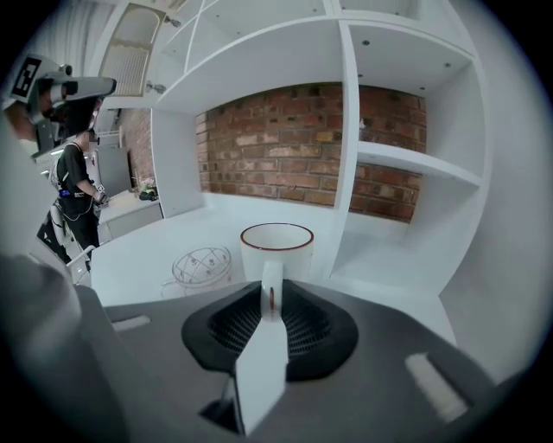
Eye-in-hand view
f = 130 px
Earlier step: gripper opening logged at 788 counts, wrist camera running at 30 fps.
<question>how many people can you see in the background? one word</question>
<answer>One</answer>
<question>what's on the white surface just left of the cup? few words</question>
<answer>a round wire basket-like object</answer>
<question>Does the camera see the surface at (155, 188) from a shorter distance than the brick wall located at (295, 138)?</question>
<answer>no</answer>
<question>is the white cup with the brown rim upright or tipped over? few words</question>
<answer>Upright</answer>
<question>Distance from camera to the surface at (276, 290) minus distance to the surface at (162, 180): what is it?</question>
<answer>about -383 mm</answer>
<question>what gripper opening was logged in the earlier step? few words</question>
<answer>788 counts</answer>
